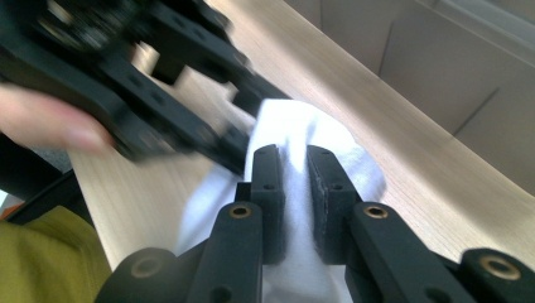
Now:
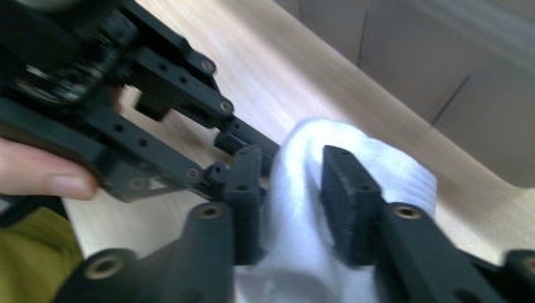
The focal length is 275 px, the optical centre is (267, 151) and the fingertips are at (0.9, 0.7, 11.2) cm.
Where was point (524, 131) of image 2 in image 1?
out of view
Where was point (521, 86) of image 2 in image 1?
out of view
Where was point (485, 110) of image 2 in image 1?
[512, 122]
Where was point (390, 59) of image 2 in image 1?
[414, 70]
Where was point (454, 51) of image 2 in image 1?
[484, 63]
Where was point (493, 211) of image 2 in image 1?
[518, 224]
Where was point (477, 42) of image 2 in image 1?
[510, 56]
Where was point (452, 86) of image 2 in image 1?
[478, 98]
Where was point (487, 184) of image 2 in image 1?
[511, 197]
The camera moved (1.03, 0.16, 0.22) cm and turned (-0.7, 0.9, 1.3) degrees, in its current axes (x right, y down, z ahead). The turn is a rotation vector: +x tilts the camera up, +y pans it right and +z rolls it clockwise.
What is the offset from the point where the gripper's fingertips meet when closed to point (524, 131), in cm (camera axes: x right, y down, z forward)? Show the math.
In image 1: out of view, so can't triangulate
Depth by eye ≈ 11.1 cm
Right of the camera = (x - centre x) × depth / focal length = (524 - 267) × 11.1 / 275 = 10.4 cm
Down from the camera = (y - centre y) × depth / focal length = (131 - 151) × 11.1 / 275 = -0.8 cm
From the fingertips = (right, down, depth) - fingertips = (10.4, -0.8, 11.1) - (0.9, 0.7, 11.2) = (9.5, -1.5, -0.1) cm
Would closing now pinch that exact spot? no
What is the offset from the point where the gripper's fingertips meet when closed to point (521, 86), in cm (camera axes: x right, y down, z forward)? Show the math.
In image 1: out of view, so can't triangulate
Depth by eye ≈ 9.9 cm
Right of the camera = (x - centre x) × depth / focal length = (521 - 267) × 9.9 / 275 = 9.1 cm
Down from the camera = (y - centre y) × depth / focal length = (86 - 151) × 9.9 / 275 = -2.3 cm
From the fingertips = (right, down, depth) - fingertips = (9.1, -2.3, 9.9) - (0.9, 0.7, 11.2) = (8.2, -3.0, -1.3) cm
Would closing now pinch that exact spot? no
